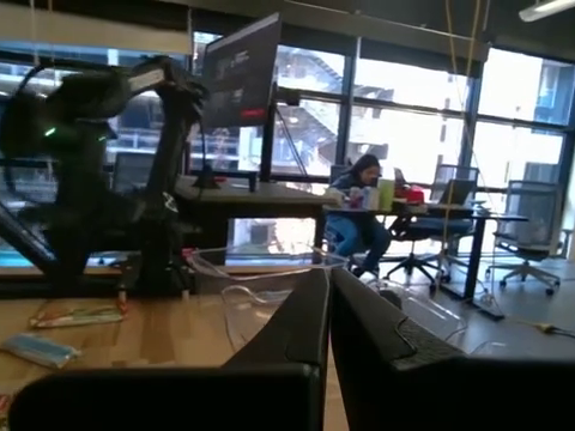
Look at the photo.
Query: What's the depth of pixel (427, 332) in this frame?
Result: 7 cm
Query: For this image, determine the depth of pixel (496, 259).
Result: 370 cm
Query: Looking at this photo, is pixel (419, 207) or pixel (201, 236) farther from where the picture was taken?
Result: pixel (419, 207)
